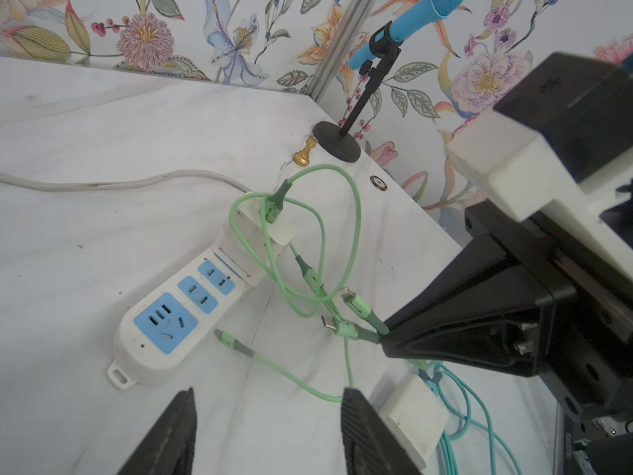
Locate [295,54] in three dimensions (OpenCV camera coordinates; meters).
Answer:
(-0.052, -0.399, 0.707)

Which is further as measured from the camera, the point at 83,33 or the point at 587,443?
the point at 587,443

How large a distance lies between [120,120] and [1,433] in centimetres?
31.6

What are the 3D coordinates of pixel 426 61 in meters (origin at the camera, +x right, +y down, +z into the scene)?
(0.230, -0.354, 0.698)

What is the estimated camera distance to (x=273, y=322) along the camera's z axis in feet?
0.956

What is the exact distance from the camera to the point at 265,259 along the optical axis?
0.246 meters

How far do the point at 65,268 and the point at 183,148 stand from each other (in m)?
0.212

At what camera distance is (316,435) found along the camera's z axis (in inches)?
9.81

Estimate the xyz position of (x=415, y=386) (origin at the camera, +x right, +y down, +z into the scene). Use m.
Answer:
(0.090, 0.131, 0.303)

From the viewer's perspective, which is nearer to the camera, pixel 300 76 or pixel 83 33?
pixel 83 33

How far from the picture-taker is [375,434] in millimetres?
77

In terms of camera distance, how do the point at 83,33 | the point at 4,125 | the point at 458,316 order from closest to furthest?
the point at 458,316 → the point at 4,125 → the point at 83,33

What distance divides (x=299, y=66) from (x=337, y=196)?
0.406 meters

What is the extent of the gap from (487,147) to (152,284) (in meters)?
0.245

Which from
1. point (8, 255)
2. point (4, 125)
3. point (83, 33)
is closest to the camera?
point (8, 255)

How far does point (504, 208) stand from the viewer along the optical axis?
12.0 centimetres

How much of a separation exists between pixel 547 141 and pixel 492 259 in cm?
7.2

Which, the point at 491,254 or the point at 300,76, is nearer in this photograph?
the point at 491,254

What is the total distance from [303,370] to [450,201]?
57.5 cm

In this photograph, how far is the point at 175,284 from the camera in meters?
0.226

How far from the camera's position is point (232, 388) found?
0.232 meters

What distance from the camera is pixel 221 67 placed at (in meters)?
0.578

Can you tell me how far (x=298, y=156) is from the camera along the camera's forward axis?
0.520 m
